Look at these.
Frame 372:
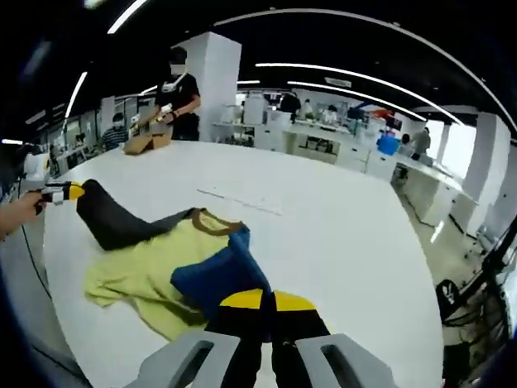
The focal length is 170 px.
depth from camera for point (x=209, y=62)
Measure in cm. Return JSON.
{"value_cm": 220.1}

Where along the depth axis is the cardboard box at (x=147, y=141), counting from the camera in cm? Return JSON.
{"value_cm": 102.4}

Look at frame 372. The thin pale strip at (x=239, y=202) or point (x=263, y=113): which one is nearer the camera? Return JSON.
{"value": "thin pale strip at (x=239, y=202)"}

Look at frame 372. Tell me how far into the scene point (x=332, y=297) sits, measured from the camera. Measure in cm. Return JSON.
{"value_cm": 24.0}

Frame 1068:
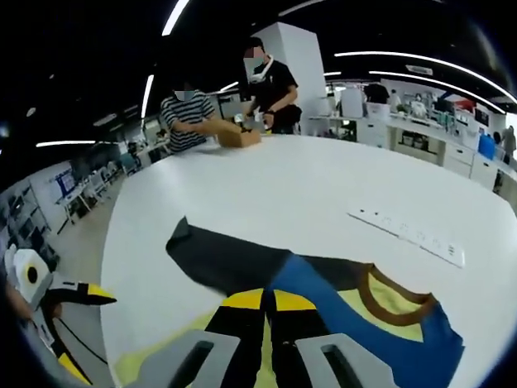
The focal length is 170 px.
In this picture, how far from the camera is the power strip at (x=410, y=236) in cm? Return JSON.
{"value_cm": 24.1}

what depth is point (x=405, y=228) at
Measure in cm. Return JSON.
{"value_cm": 26.1}

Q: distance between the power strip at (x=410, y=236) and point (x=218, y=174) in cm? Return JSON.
{"value_cm": 66.8}

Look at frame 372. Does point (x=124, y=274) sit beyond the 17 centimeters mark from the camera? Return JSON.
{"value": true}

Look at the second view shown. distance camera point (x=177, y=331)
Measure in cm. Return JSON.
{"value_cm": 17.4}

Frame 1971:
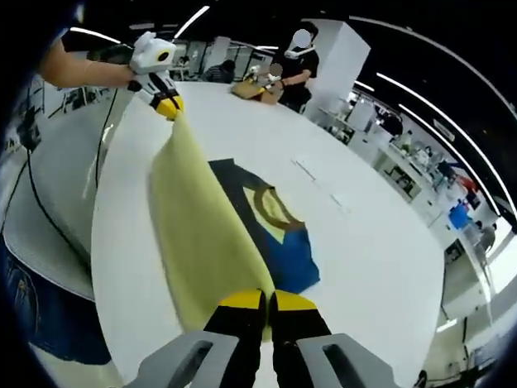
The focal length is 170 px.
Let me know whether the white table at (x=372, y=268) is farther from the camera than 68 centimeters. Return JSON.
{"value": false}

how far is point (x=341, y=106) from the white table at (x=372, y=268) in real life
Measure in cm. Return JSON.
{"value_cm": 256.4}

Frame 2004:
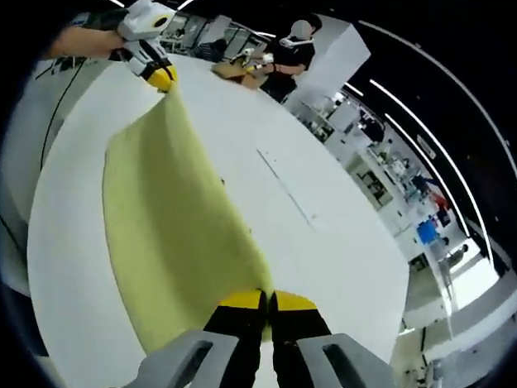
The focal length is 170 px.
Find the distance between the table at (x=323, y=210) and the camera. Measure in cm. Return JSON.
{"value_cm": 46.9}

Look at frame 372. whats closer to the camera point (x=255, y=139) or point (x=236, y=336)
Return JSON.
{"value": "point (x=236, y=336)"}

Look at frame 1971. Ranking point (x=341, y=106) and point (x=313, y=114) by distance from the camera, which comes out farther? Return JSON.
{"value": "point (x=313, y=114)"}

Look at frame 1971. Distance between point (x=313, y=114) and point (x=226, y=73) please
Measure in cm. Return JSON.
{"value_cm": 158.0}

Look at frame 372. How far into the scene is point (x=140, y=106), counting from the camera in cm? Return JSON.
{"value_cm": 430.3}

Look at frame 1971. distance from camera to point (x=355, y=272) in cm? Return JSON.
{"value_cm": 28.9}

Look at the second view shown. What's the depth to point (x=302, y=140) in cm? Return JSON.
{"value_cm": 97.0}

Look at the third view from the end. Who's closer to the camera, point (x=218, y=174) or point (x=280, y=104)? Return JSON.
{"value": "point (x=218, y=174)"}

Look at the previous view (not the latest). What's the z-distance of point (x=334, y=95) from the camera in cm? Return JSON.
{"value_cm": 248.4}

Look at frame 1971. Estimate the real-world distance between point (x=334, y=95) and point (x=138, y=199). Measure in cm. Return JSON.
{"value_cm": 318.2}

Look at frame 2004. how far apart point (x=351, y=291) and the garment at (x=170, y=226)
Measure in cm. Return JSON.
{"value_cm": 39.0}

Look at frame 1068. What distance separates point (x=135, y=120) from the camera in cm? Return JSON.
{"value_cm": 443.8}

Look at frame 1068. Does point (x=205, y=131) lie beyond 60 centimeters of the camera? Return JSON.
{"value": true}

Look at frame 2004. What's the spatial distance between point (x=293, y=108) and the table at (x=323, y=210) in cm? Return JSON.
{"value_cm": 255.3}

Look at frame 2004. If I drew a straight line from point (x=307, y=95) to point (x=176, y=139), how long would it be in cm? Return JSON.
{"value_cm": 288.8}

